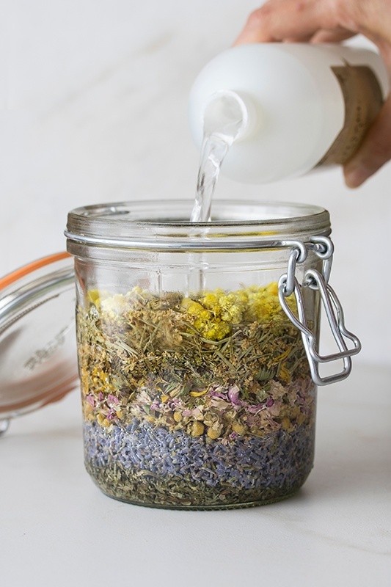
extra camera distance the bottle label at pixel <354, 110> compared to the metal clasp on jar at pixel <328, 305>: 114 mm
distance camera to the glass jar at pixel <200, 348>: 509 mm
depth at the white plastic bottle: 575 mm
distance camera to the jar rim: 506 mm
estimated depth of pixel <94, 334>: 531 mm
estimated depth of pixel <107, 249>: 525 mm
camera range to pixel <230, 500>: 531 mm
